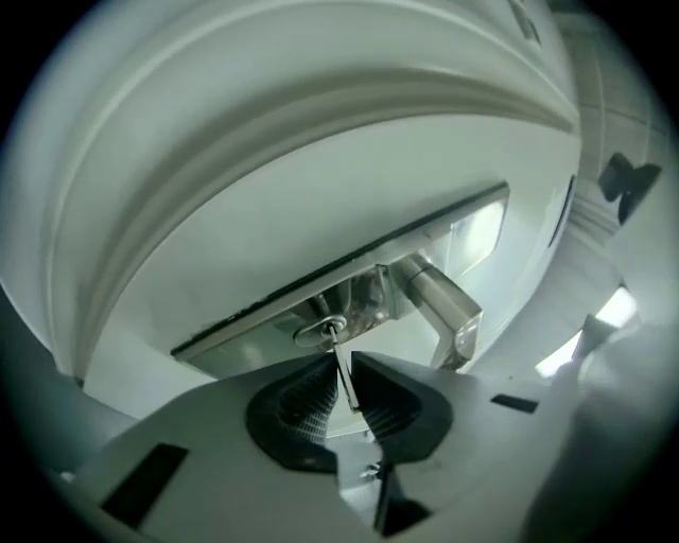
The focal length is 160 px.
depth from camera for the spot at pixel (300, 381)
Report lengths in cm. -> Around 6.6 cm.
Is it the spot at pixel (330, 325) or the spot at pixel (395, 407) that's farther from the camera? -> The spot at pixel (330, 325).
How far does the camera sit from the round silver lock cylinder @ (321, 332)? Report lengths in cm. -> Around 11.6 cm.
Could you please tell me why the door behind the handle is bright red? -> The door is actually white or pale grey, not bright red.
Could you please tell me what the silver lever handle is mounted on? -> A shiny metal plate on the white door.
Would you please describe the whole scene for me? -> A gripper with dark, ridged fingertips is holding a key at the lock of a white panelled door. The door has a shiny metal plate with a lever handle, and bright light shows in the background on the right. The view is curved and tilted, with dark corners around the edges.
